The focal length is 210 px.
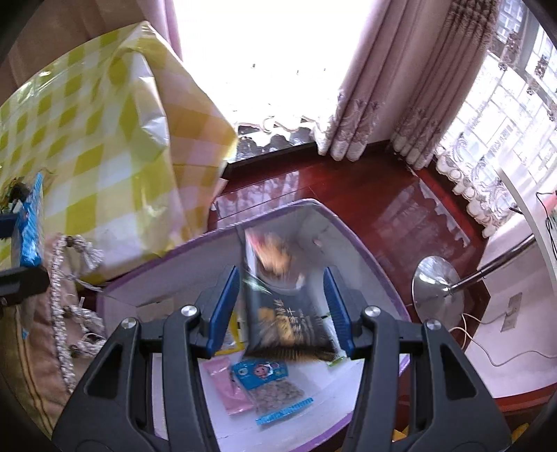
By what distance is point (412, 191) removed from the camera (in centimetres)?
129.5

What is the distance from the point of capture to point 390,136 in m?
1.307

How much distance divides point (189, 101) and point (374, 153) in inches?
55.00

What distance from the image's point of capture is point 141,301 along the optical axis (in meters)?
0.241

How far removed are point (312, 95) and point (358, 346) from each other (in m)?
1.103

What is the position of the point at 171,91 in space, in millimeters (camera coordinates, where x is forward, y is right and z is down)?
(260, -170, -195)

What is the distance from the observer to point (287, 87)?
865mm

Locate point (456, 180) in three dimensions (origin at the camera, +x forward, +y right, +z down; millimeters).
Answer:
(1097, 1198, -249)

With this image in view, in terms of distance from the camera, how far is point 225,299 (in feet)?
0.300

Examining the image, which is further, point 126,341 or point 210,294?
point 210,294

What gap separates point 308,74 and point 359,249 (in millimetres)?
931

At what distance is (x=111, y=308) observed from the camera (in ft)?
0.577

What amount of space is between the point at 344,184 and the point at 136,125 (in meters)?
1.101

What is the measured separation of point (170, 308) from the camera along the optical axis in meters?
0.256

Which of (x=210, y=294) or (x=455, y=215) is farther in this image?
(x=455, y=215)

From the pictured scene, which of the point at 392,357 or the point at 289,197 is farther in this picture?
the point at 289,197

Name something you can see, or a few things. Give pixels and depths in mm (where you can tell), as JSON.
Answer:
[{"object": "pink packet", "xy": [222, 386], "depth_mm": 212}, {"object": "striped fringed cushion", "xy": [41, 330]}, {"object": "black biscuit packet", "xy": [282, 309]}, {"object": "purple-rimmed white bin", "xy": [352, 236], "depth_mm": 252}, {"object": "blue seed packet", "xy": [269, 386], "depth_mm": 215}]

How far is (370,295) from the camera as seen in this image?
0.251m
